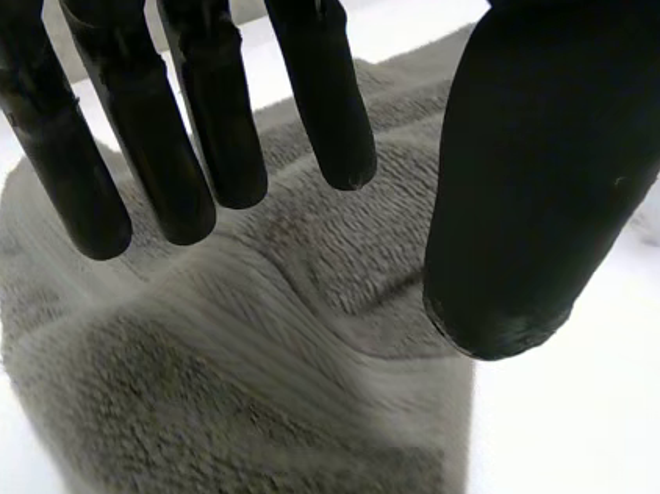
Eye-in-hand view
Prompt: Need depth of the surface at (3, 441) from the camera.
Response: 21.2 centimeters

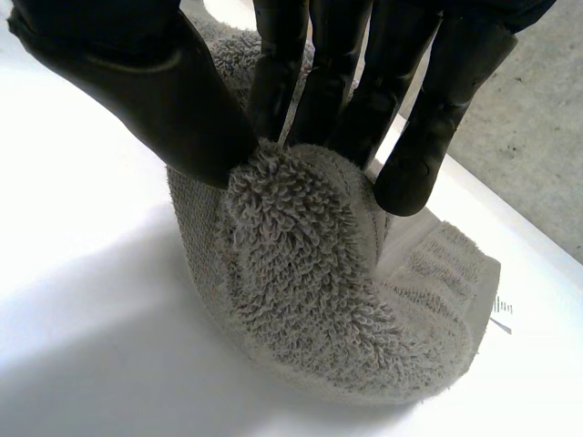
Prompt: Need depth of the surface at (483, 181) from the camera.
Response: 66.6 centimeters

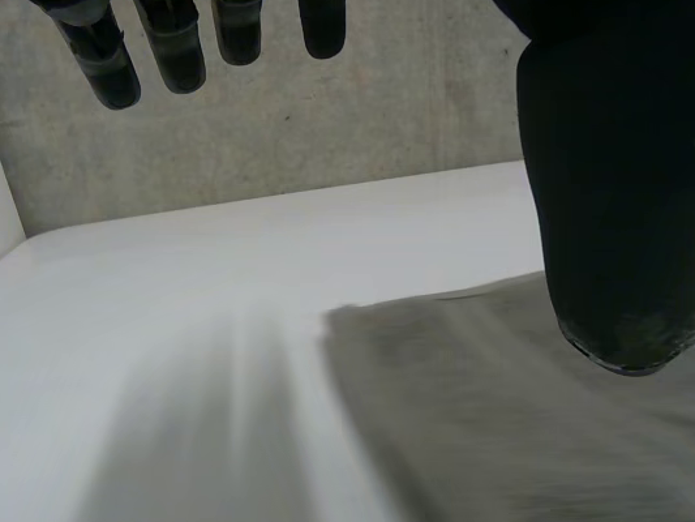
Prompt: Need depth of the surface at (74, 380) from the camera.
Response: 30.7 centimeters

